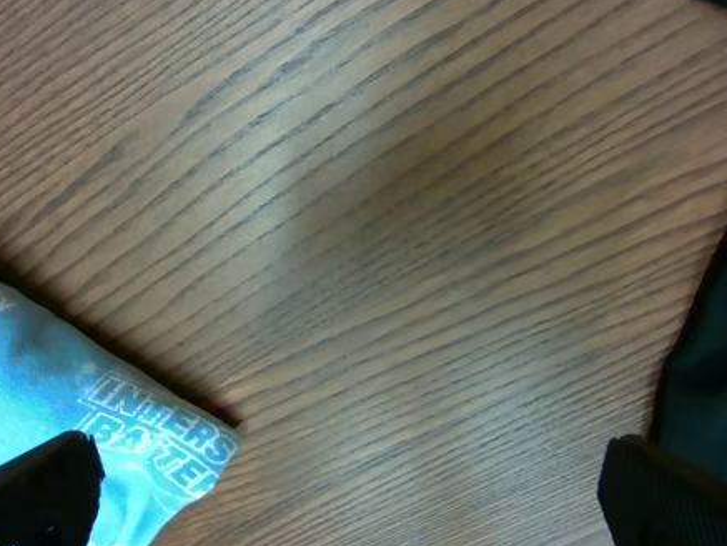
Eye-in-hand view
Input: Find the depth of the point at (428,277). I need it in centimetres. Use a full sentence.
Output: The point at (428,277) appears at a camera distance of 24.6 centimeters.
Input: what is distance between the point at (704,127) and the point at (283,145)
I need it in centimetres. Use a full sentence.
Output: The point at (704,127) and the point at (283,145) sit about 17.5 centimeters from each other.
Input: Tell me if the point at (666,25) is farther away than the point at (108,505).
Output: No
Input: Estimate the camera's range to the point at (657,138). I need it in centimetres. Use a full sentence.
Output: The distance between the lens and the point at (657,138) is 22.6 centimeters.
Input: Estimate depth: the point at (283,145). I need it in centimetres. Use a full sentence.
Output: From where the picture was taken, the point at (283,145) is about 22.9 centimeters away.
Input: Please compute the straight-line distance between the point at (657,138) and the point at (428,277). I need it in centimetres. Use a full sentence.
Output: The distance of the point at (657,138) from the point at (428,277) is about 11.2 centimeters.
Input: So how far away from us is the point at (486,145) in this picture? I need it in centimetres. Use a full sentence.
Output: The point at (486,145) is at a depth of 22.8 centimeters.
